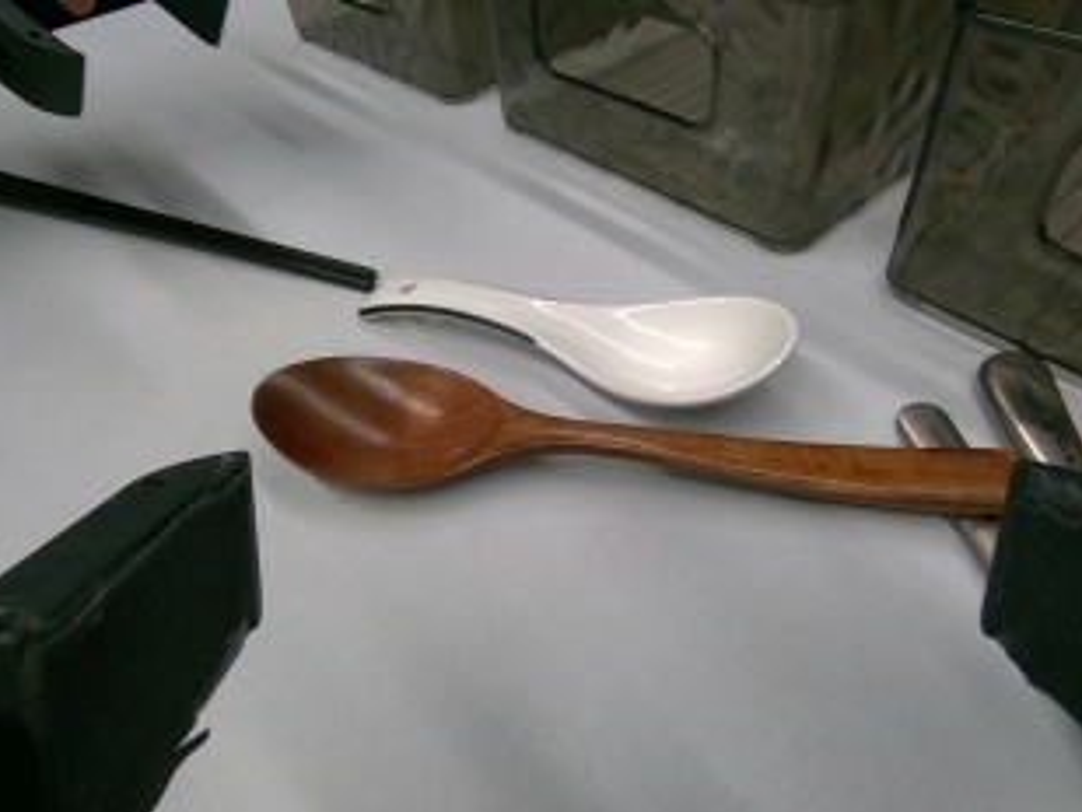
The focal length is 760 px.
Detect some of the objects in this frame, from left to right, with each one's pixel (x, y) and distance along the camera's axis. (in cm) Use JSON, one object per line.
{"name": "brown wooden spoon", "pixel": [348, 421], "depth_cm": 19.1}
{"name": "transparent gray plastic bin", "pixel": [775, 120], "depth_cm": 21.4}
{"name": "metal utensil", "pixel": [922, 425], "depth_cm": 18.6}

